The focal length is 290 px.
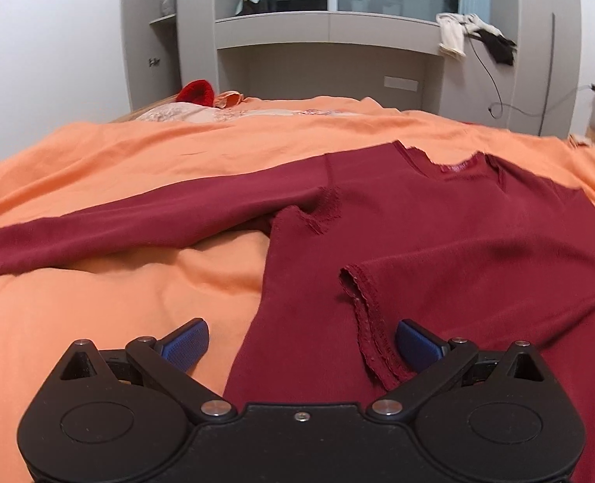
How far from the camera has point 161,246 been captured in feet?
0.650

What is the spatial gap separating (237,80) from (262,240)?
76.89 inches

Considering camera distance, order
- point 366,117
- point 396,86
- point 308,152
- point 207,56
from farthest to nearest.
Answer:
1. point 396,86
2. point 207,56
3. point 366,117
4. point 308,152

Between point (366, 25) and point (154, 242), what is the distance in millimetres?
1623

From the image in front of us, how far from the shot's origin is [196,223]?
0.689ft

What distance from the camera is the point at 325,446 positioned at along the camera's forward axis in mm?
49

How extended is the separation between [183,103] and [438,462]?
1.010m

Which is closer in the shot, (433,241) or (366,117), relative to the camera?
(433,241)

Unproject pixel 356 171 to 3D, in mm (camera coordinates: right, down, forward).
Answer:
(64, -77, 311)

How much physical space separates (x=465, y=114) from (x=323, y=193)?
1.586 metres

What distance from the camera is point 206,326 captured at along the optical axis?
0.448 feet

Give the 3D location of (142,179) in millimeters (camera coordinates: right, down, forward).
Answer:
(-201, -82, 338)

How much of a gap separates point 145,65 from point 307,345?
6.804 ft

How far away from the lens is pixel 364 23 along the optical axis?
1221mm

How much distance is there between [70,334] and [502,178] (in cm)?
46.8

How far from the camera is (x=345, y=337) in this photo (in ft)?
0.451

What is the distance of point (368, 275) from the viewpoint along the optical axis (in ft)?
0.515

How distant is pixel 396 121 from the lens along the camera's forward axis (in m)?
0.492

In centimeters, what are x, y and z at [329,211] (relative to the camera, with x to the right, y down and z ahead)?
(2.7, -2.6, 25.2)

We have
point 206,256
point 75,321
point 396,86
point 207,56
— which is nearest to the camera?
point 75,321

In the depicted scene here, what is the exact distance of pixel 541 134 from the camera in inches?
48.87

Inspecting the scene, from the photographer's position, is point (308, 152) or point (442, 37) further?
point (442, 37)
